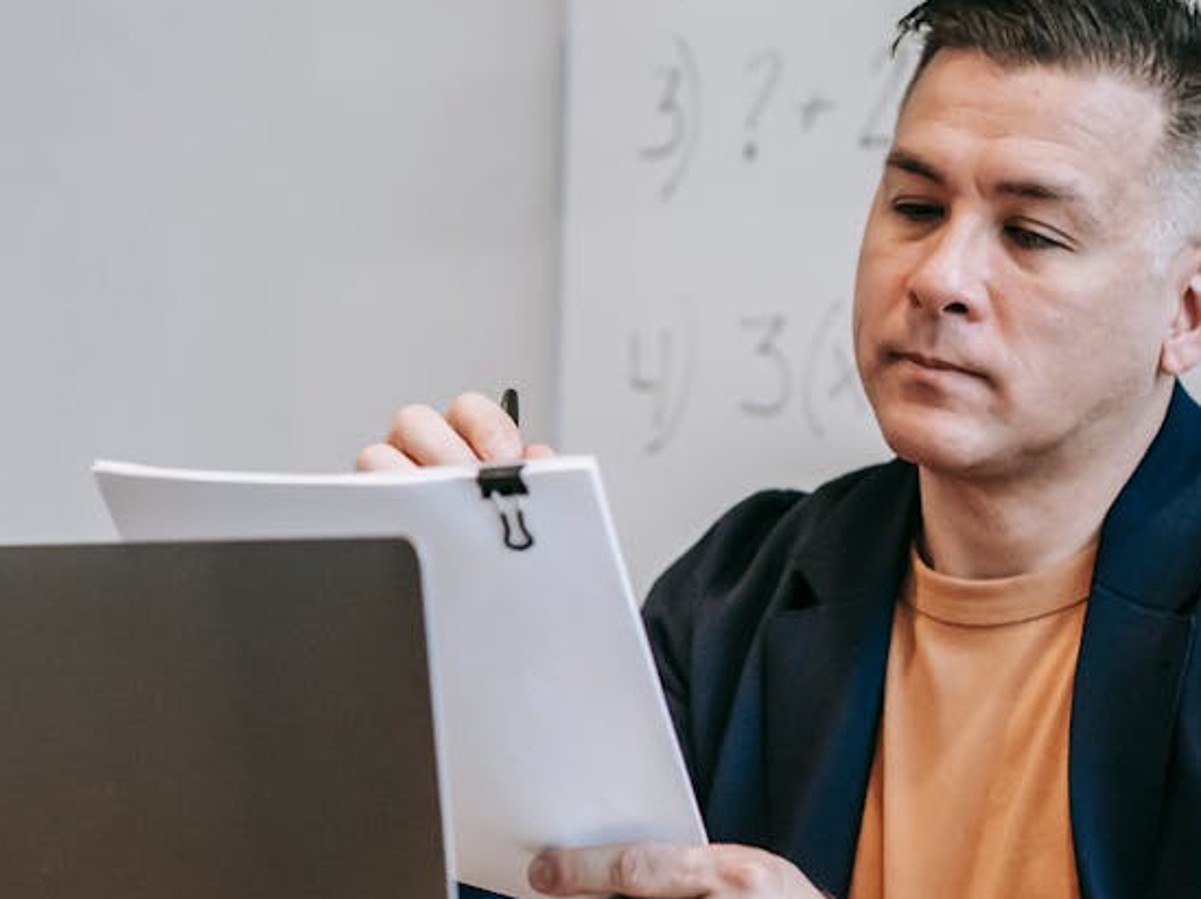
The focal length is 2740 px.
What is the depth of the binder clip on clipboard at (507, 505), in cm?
96.4
